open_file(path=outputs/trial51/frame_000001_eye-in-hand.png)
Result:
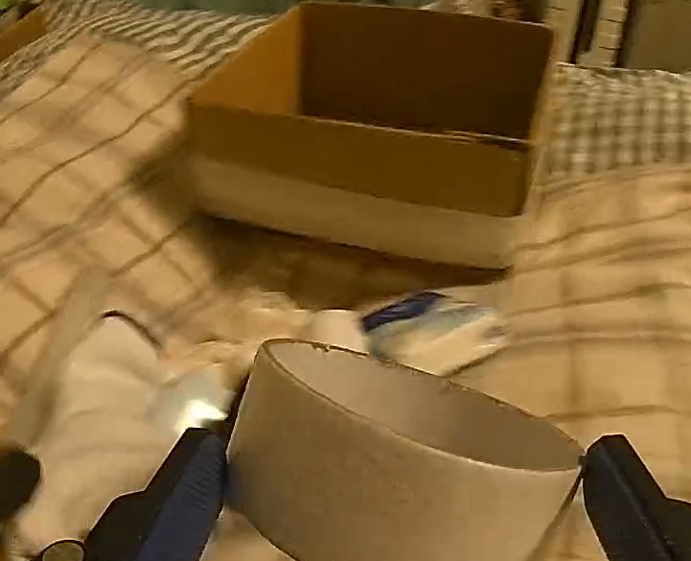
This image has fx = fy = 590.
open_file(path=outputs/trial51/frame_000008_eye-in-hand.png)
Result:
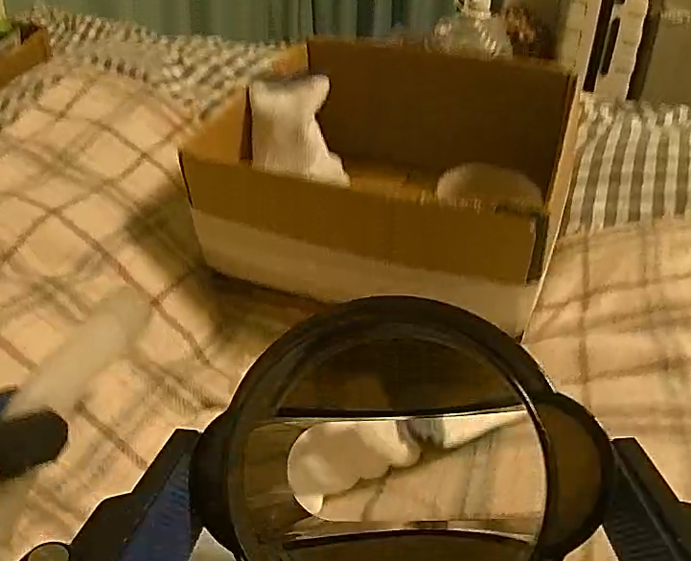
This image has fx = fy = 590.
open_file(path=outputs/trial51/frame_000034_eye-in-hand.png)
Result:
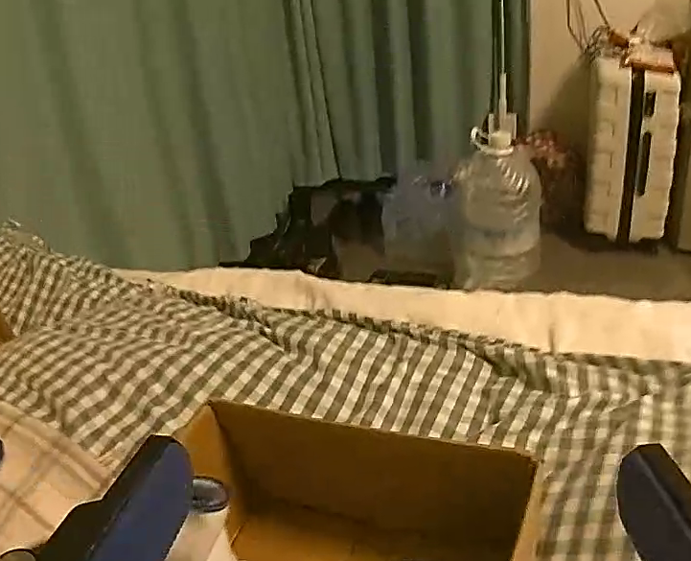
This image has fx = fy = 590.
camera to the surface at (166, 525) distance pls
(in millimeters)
That's 98 mm.
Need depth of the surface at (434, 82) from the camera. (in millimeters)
The surface at (434, 82) sits about 2131 mm away.
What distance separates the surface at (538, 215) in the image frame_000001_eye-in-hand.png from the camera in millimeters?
Maybe 404 mm.
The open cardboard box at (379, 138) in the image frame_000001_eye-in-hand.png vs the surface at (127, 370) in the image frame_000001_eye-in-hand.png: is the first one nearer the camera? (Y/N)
N
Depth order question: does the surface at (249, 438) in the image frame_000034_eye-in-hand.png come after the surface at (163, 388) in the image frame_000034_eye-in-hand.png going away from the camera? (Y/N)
N
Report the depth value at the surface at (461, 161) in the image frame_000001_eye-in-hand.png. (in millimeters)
About 304 mm.
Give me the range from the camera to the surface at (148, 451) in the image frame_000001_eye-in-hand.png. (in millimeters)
Estimated at 188 mm.
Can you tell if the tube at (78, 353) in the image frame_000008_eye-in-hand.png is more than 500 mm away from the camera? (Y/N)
N
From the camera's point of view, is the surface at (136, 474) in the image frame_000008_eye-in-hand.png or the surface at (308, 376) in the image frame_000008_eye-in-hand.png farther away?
The surface at (136, 474) in the image frame_000008_eye-in-hand.png sits farther back.
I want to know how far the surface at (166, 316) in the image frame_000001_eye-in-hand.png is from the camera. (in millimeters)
Roughly 319 mm from the viewpoint.
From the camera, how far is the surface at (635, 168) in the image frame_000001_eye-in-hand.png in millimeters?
The surface at (635, 168) in the image frame_000001_eye-in-hand.png sits about 403 mm away.
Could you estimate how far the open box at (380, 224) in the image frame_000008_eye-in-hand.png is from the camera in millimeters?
305 mm, roughly.
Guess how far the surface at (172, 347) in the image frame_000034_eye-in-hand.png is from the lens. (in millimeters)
Roughly 523 mm from the viewpoint.
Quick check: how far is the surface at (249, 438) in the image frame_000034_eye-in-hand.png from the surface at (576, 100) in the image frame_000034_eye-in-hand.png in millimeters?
The distance is about 1993 mm.
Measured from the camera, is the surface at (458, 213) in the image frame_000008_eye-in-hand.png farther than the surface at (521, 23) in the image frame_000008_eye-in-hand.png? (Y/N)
N
